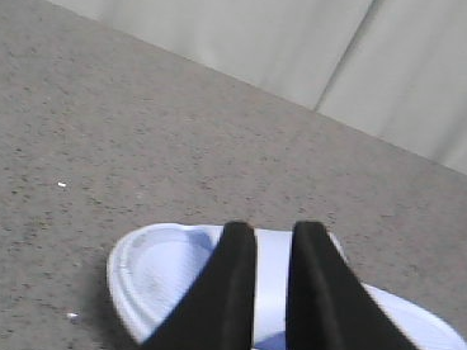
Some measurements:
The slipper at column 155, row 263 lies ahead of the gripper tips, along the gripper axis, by 18.1 centimeters.
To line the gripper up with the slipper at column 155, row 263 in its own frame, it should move 6.1 centimeters left and 13.0 centimeters down.
